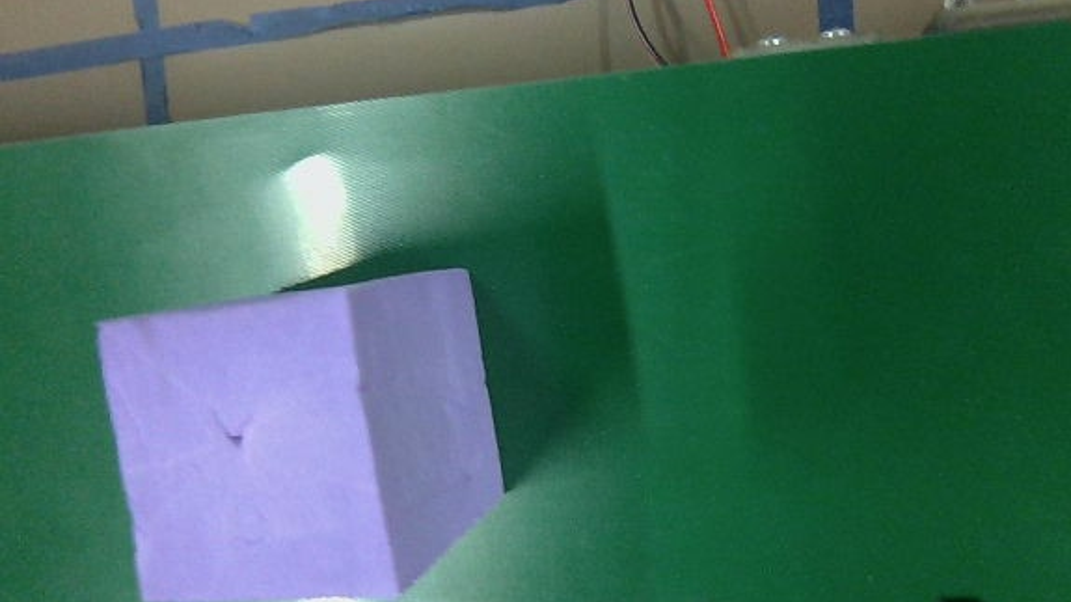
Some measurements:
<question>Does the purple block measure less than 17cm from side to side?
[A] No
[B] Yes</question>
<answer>[B]</answer>
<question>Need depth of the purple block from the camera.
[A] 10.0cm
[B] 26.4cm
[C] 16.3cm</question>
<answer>[C]</answer>
